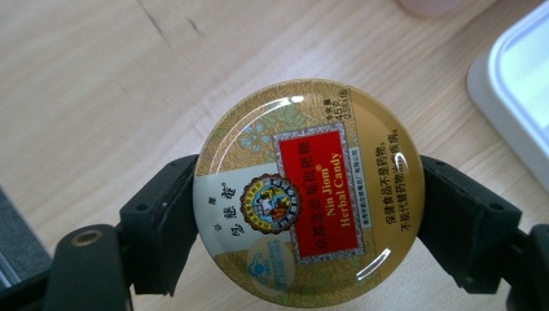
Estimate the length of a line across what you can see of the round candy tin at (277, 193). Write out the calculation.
Physical span ≈ 6.6 cm
Endpoints: (193, 193), (424, 193)
Apparent span = 424 − 193 = 231 px
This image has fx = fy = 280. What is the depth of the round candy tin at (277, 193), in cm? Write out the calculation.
Depth = focal length × physical span / apparent span = 280 × 6.6 / 231 = 8.0 cm
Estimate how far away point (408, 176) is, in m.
0.078
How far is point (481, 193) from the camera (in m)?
0.069
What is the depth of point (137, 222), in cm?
6.3
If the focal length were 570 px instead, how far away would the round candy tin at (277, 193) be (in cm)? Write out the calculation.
Depth = focal length × physical span / apparent span = 570 × 6.6 / 231 = 16.3 cm
